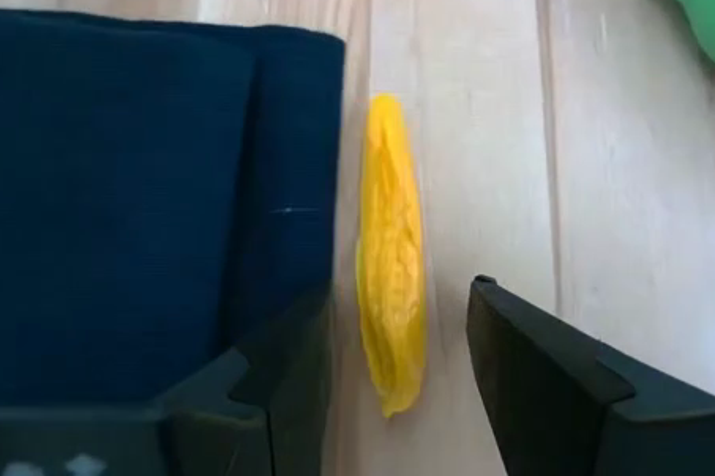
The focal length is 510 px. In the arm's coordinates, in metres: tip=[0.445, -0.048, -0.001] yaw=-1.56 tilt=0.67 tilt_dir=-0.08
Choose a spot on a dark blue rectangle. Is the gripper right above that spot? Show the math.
Dark blue rectangle: pixel (60, 196)
Spot straight below the gripper: (395, 304)
Offset right in the picture ~ -0.069 m
Offset up in the picture ~ 0.020 m
Picture right, in the arm's axes = (cos(yaw), sin(yaw)) = (cos(-1.56), sin(-1.56)) = (0.011, -1.000)
Picture up, in the arm's axes = (-sin(yaw), cos(yaw)) = (1.000, 0.011)
Move = offset right * picture right + offset up * picture up = -0.069 * (0.011, -1.000) + 0.020 * (1.000, 0.011) = (0.019, 0.069) m
Target = tip + move = (0.445, -0.048) + (0.019, 0.069) = (0.464, 0.021) m
Distance to move = sqrt(0.019**2 + 0.069**2) = 0.072 m
Lined up (within 0.02 m)? 0.072 >= 0.02, so no
